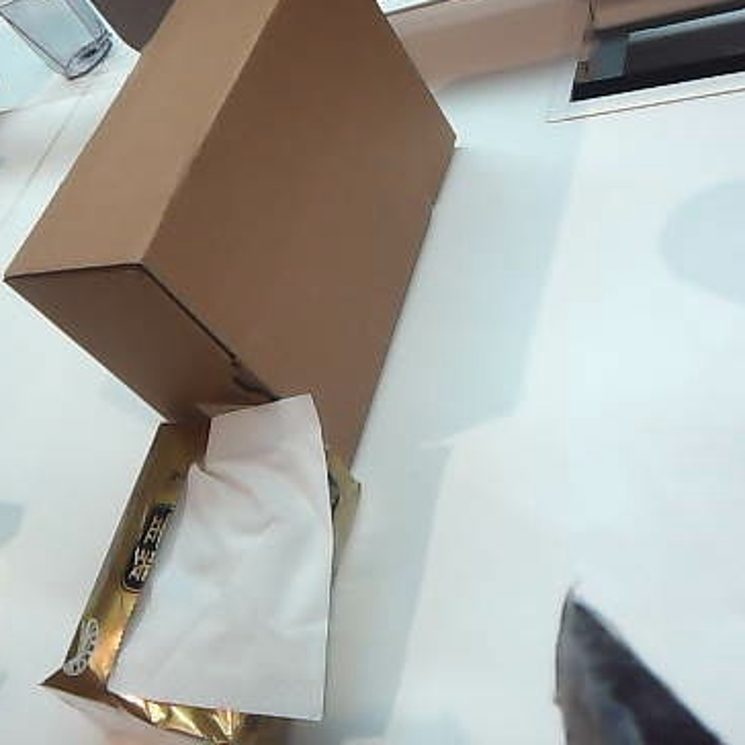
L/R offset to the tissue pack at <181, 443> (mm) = left by 49
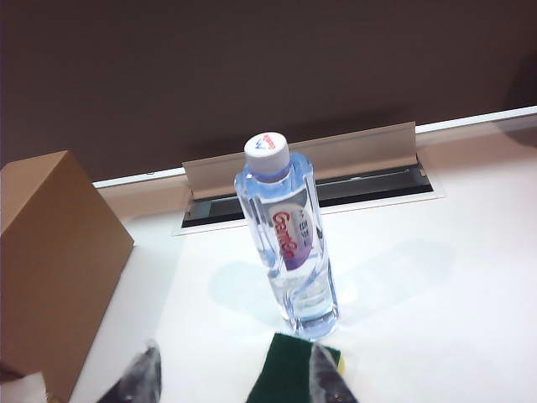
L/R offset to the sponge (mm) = right by 14
